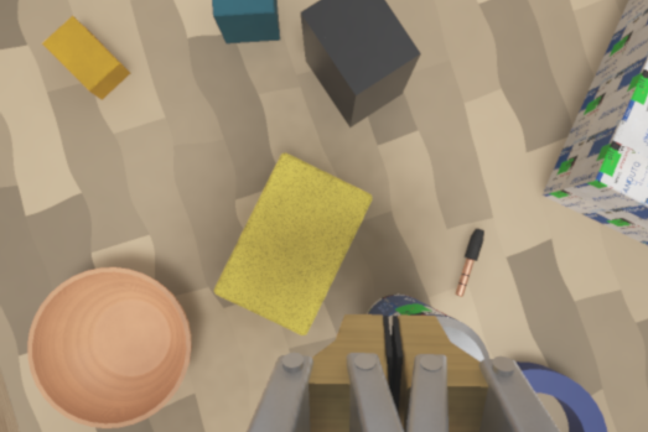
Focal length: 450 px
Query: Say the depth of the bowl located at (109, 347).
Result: approx. 33.6 cm
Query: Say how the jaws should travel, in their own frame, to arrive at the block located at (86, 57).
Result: left 20.3 cm, up 4.7 cm, forward 25.5 cm
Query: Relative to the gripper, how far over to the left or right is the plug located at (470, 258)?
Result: right 7.9 cm
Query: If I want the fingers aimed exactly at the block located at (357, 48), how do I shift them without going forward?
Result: left 0.8 cm, up 5.6 cm
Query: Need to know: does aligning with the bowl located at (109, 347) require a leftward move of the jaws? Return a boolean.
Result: true
